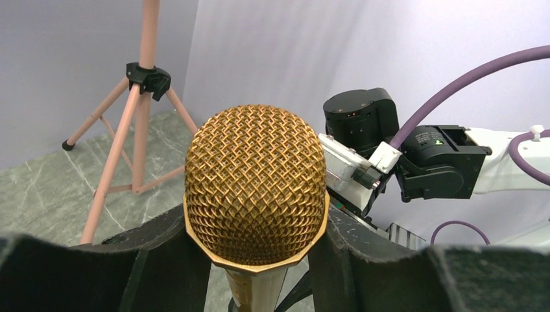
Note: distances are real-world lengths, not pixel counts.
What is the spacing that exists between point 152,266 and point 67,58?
0.602 metres

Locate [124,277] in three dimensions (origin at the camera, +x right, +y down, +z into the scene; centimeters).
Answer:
(-2.8, 2.3, 5.2)

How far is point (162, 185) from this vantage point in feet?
1.934

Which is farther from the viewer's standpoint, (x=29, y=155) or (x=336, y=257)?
(x=29, y=155)

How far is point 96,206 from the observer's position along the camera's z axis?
0.361m

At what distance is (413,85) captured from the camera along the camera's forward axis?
0.595 meters

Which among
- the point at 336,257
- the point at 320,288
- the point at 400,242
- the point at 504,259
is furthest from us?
the point at 400,242

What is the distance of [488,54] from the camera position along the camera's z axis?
524 millimetres

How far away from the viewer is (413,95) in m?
0.601

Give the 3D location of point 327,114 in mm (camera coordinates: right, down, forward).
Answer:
(53, -43, 281)

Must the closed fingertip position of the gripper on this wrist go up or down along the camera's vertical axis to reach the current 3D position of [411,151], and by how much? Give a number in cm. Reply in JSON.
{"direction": "up", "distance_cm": 2.4}

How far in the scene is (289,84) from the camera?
70.7 centimetres

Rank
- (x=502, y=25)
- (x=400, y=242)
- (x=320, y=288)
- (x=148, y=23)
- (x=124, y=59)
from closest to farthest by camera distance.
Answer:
(x=320, y=288) → (x=148, y=23) → (x=502, y=25) → (x=124, y=59) → (x=400, y=242)

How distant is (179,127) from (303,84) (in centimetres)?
36.0

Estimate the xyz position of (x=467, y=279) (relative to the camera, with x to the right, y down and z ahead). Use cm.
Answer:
(2.2, 1.4, 3.2)

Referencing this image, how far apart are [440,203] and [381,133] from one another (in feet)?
1.685

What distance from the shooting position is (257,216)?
0.074 meters

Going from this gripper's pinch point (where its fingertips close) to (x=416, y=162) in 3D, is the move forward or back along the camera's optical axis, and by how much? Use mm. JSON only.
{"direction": "forward", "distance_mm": 133}

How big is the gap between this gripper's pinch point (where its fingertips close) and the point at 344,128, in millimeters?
152

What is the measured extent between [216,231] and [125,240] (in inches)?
0.96

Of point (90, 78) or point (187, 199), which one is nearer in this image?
point (187, 199)

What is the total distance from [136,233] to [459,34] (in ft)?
2.134

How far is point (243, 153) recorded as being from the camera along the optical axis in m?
0.077

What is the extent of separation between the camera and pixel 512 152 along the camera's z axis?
271 mm

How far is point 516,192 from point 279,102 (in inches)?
22.46

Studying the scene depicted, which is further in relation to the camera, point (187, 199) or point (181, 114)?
point (181, 114)

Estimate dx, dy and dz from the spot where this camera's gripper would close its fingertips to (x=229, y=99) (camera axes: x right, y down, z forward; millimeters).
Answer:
(-122, -184, 649)
